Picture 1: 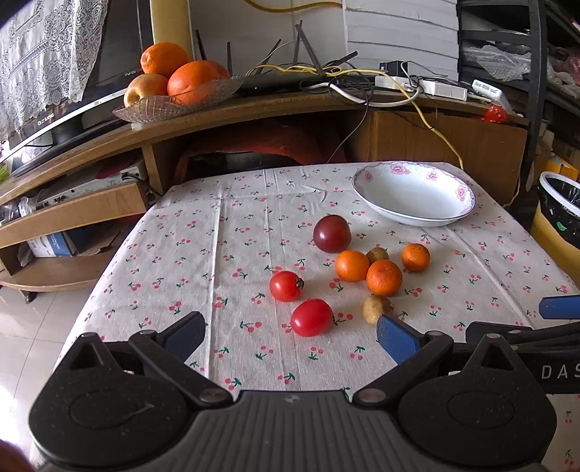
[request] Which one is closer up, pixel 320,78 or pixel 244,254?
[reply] pixel 244,254
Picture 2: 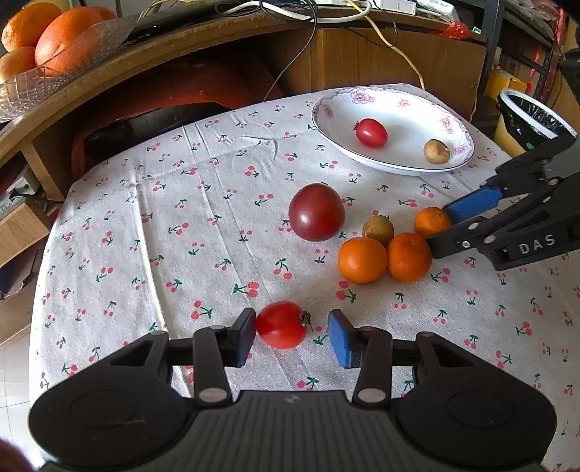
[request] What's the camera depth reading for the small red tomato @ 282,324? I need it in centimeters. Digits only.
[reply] 14.4
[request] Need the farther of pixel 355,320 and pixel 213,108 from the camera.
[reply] pixel 213,108
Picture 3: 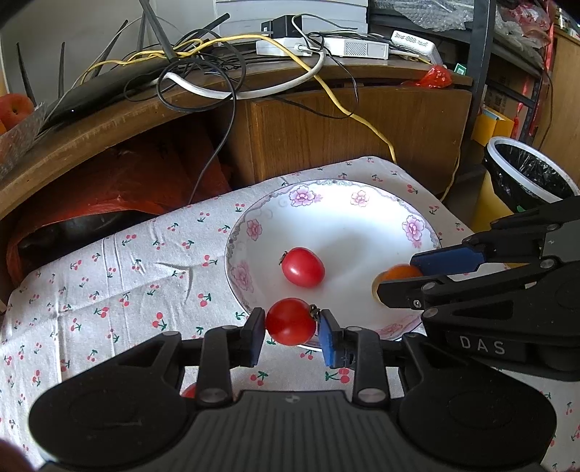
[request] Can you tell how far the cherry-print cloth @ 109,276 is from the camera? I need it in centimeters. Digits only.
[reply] 23.4
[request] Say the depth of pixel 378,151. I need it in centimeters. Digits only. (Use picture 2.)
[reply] 25.8
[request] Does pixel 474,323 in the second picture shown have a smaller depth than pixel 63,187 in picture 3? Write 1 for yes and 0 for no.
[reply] 1
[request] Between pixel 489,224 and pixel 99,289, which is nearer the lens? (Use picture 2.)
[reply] pixel 489,224
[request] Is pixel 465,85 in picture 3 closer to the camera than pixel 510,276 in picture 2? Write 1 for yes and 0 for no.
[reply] 0
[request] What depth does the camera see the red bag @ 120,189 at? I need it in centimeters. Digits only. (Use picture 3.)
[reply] 26.7
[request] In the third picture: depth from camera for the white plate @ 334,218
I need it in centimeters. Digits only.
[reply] 27.1
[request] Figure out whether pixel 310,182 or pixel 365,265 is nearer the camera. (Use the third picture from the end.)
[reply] pixel 365,265
